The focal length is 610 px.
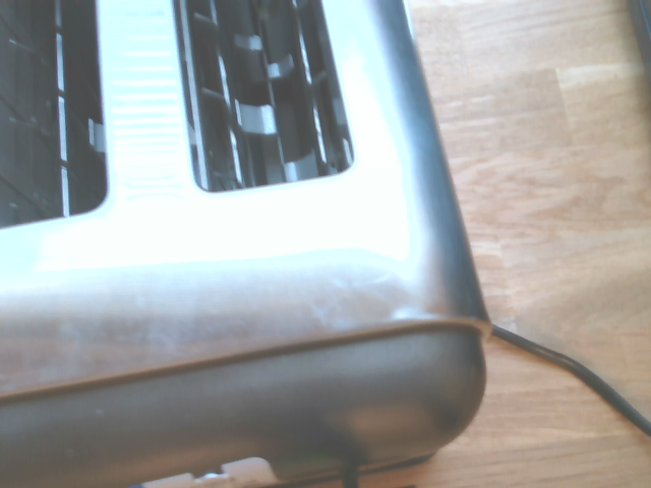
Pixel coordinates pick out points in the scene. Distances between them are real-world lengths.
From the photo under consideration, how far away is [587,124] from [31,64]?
0.284m

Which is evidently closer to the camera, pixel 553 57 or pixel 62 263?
pixel 62 263

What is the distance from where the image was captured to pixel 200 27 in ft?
0.610

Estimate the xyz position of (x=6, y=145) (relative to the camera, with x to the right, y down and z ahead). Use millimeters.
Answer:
(-100, -29, 194)

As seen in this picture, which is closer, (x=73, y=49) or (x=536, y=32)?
(x=73, y=49)

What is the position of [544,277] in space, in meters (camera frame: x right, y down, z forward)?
(0.112, 0.020, 0.320)

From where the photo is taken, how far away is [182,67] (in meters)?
0.152

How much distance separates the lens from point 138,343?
0.419 feet

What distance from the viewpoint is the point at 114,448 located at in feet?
0.416

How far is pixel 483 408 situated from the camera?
0.974 feet

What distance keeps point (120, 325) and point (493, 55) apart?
1.000 feet

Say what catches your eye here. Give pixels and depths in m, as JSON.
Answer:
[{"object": "toaster", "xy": [254, 245], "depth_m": 0.134}]

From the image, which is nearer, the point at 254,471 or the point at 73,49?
the point at 254,471

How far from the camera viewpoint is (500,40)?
0.371 metres

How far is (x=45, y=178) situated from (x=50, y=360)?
0.357 ft

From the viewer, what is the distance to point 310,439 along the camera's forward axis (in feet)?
0.428

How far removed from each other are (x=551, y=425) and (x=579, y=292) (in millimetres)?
69

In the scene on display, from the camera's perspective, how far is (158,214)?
0.447 feet
